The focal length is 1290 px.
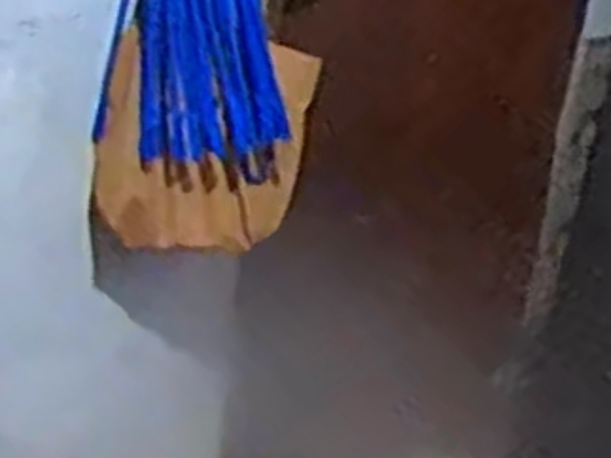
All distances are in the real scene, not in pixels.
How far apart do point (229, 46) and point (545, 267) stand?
137.8 centimetres

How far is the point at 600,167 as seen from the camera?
2735 millimetres

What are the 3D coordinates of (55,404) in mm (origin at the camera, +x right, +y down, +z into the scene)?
(-360, 252, 1842)

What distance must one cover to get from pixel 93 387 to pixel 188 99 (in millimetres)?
474

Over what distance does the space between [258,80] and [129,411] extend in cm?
56.9

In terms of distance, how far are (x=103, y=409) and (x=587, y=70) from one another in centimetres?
131.8

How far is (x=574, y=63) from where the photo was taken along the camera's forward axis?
2.70 meters

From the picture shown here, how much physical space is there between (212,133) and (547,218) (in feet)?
4.31

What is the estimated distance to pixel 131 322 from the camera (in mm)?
1976

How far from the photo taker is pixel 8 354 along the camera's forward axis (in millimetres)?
1768

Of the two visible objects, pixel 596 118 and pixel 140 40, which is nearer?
pixel 140 40

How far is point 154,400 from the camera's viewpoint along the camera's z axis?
6.616ft

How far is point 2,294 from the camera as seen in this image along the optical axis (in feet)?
5.65

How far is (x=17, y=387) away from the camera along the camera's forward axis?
1.79m

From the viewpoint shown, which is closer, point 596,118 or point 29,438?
point 29,438

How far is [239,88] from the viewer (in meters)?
1.74

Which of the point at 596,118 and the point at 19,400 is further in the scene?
the point at 596,118

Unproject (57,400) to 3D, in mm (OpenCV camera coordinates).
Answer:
(-357, 247, 1844)

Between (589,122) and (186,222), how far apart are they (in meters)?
1.24

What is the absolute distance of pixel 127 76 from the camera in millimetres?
1668

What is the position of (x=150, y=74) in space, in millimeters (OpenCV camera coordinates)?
(-205, -203, 1692)
